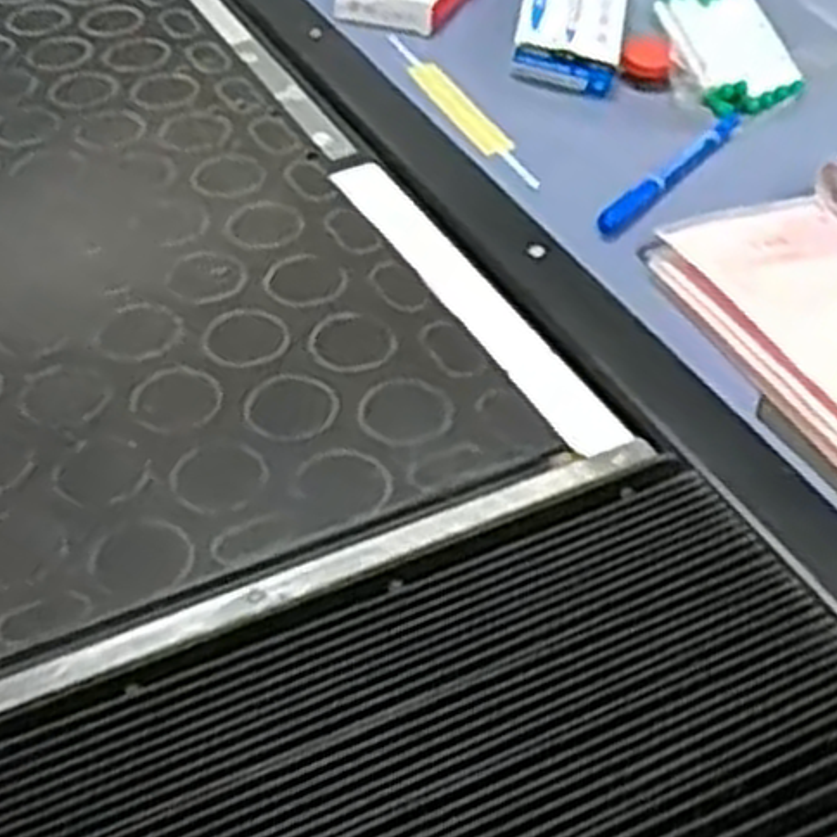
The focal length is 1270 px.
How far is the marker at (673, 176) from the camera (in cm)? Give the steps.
Edges: (599, 232), (739, 114)
Physical size parallel to the image plane ≈ 9.9 cm
Size in the image = √((739 − 599)² + (232 − 114)²) = 183 px
Distance from the camera = focal length × physical size / size in the image = 1270 × 9.9 / 183 = 68.7 cm
